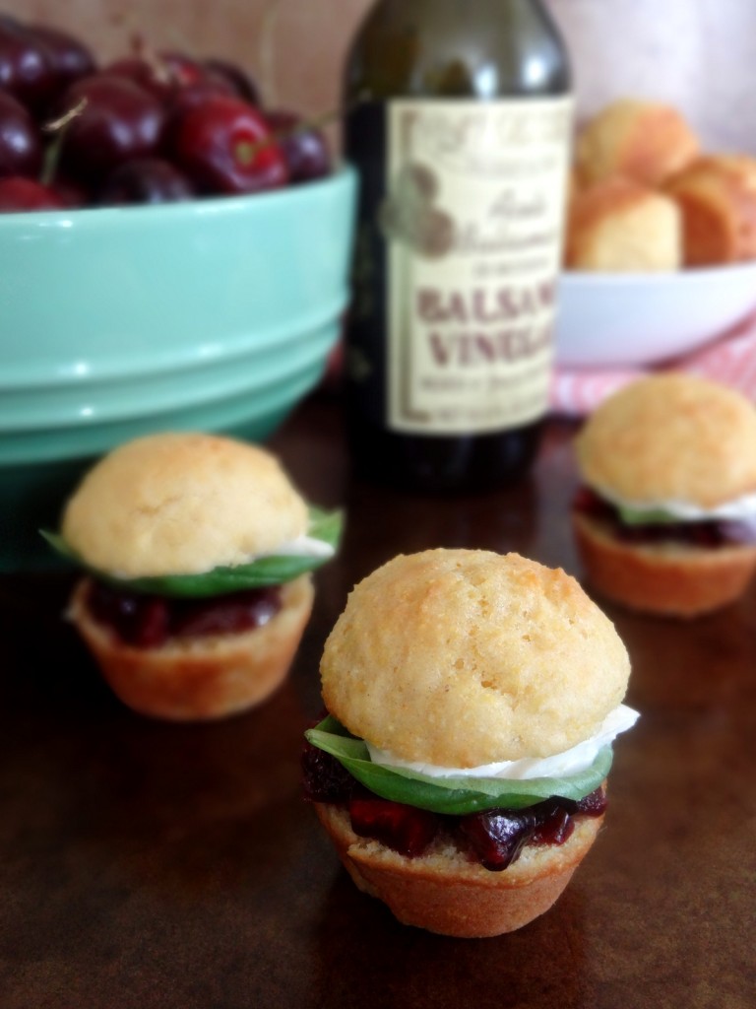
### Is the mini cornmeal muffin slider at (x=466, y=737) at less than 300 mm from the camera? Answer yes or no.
Yes

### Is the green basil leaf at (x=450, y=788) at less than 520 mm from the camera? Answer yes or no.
Yes

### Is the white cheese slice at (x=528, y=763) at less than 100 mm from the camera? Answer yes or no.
No

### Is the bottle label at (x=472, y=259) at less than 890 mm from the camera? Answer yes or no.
Yes

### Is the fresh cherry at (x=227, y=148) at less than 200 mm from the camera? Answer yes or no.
No

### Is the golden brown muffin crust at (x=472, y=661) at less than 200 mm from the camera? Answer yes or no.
No

